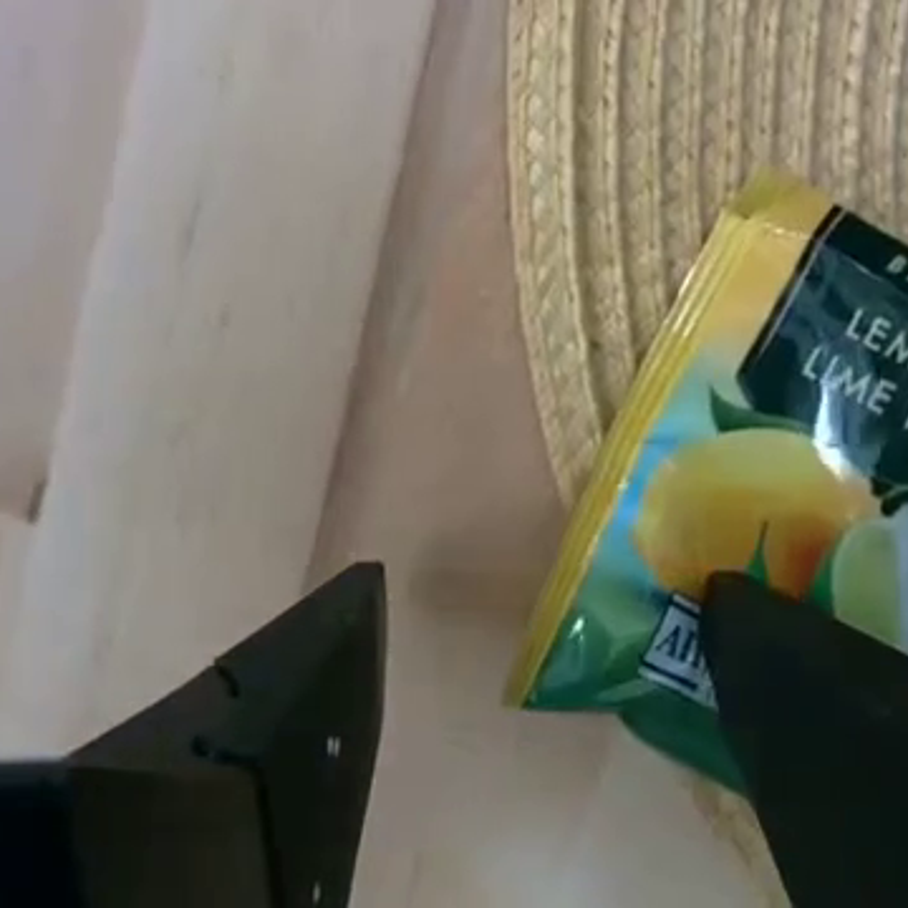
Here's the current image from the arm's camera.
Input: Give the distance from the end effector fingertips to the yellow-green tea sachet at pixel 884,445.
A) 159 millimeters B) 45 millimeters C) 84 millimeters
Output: B) 45 millimeters
